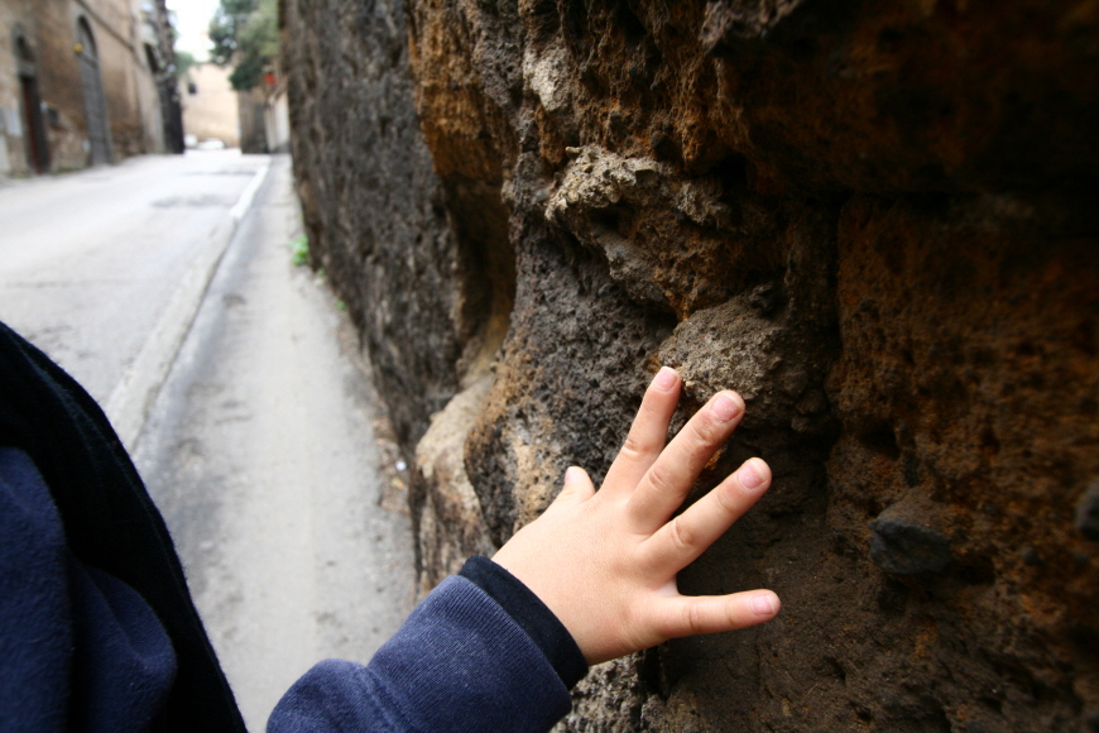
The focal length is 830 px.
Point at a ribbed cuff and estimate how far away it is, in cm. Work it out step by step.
Pixel: (529, 617)
Opposite edges: (473, 557), (584, 674)
Apparent span = √((584 - 473)² + (674 - 557)²) = 161 px
Real span ≈ 7.1 cm
Distance from the camera = focal length × real span / apparent span = 830 × 7.1 / 161 = 36.6 cm
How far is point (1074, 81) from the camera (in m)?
0.22
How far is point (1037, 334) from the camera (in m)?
0.25
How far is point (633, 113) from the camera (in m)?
0.40
